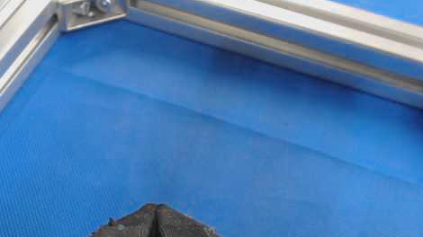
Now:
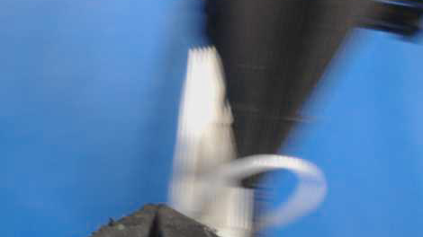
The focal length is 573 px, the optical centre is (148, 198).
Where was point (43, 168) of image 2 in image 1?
out of view
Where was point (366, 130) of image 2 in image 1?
out of view
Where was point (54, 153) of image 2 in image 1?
out of view
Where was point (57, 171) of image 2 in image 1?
out of view
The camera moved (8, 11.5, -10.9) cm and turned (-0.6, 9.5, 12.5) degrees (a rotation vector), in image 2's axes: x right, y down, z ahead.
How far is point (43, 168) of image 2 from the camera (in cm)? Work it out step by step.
Match in image 1: out of view, so can't triangulate
Depth by eye ≈ 28.8 cm
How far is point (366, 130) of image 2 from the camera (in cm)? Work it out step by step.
Match in image 1: out of view, so can't triangulate
Depth by eye ≈ 32.1 cm
